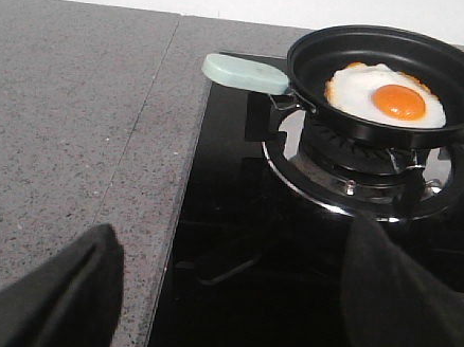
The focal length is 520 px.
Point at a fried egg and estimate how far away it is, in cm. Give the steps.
Position in the image: (379, 94)
Edges: (328, 81), (441, 106)
Span in pixels = √((441 - 328)² + (106 - 81)²) = 116 px
True span ≈ 9.1 cm
Distance from the camera = focal length · true span / span in pixels = 520 · 9.1 / 116 = 40.8 cm
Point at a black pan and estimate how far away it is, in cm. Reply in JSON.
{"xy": [454, 76], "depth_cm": 44.4}
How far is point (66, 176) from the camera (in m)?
0.420
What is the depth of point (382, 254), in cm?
10.5
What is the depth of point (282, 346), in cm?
31.1
